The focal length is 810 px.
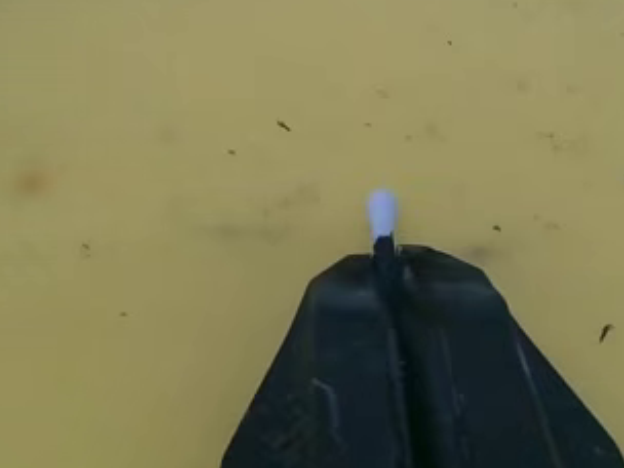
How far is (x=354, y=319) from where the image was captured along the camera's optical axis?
82 mm

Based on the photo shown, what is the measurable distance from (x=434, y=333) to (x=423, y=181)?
3.9cm

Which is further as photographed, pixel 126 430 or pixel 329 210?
pixel 329 210

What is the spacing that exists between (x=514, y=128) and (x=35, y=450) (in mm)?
80

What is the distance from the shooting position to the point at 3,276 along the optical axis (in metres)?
0.10

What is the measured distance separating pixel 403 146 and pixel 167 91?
38mm

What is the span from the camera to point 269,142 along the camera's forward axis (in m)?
0.12

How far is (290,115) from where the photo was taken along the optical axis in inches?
4.79

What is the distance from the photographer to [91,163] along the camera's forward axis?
115 mm

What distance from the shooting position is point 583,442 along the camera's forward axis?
69 millimetres

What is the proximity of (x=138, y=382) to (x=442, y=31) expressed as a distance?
7.9 centimetres

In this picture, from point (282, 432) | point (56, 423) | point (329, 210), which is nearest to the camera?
point (282, 432)

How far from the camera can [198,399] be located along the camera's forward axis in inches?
3.57

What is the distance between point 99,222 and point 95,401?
26mm

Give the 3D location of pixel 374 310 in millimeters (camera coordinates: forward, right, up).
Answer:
(83, 7, -8)

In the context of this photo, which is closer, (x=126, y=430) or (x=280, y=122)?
(x=126, y=430)

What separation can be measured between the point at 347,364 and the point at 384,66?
0.224 ft

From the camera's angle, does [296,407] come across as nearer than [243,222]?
Yes

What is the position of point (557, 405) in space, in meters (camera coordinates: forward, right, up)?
(0.072, 0.022, -0.015)

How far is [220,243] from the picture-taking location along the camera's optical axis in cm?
10.6

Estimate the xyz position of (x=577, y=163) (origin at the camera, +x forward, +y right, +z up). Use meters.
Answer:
(0.117, 0.039, 0.010)

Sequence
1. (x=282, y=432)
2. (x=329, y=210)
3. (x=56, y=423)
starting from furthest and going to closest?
(x=329, y=210), (x=56, y=423), (x=282, y=432)

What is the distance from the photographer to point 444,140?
11.9 cm
